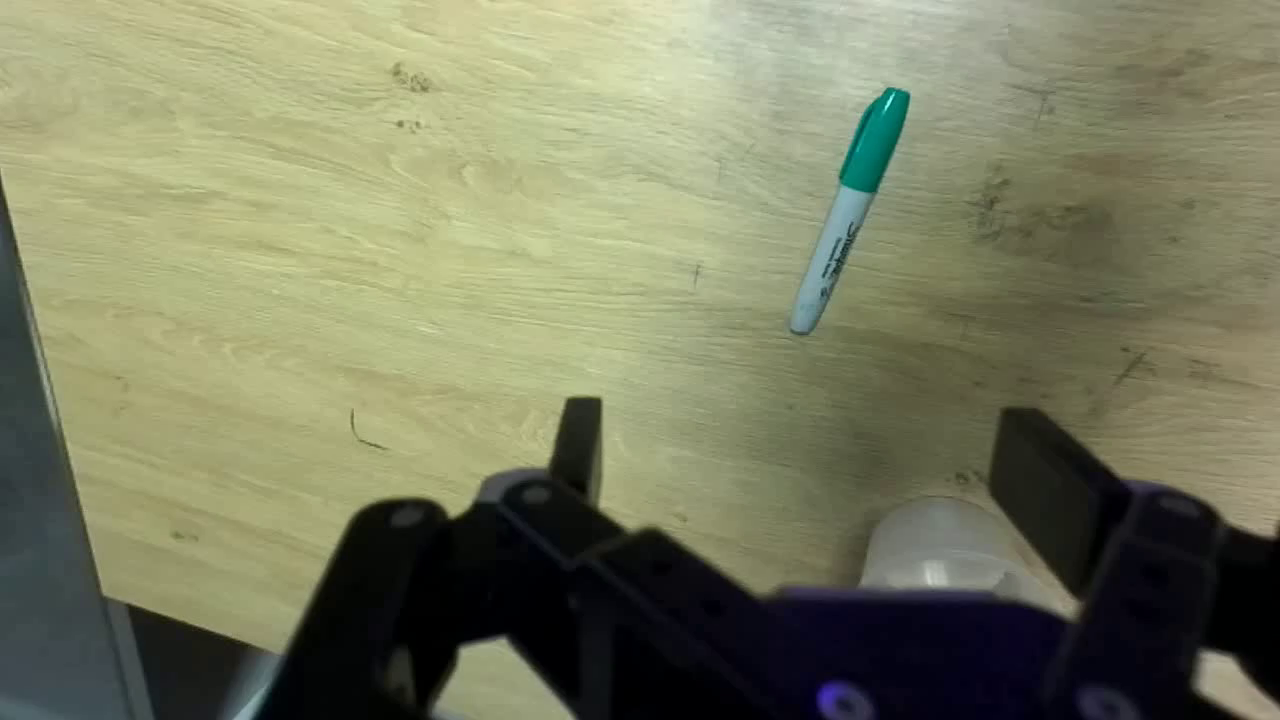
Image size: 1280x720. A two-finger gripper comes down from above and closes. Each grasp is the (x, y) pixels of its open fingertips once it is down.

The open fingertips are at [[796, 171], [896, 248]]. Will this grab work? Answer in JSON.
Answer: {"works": true}

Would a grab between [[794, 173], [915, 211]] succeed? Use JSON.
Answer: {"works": true}

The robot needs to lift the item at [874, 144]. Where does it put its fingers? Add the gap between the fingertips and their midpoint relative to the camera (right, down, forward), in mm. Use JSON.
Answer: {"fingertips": [[817, 183], [892, 205]], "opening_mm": 41, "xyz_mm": [111, -90, 391]}

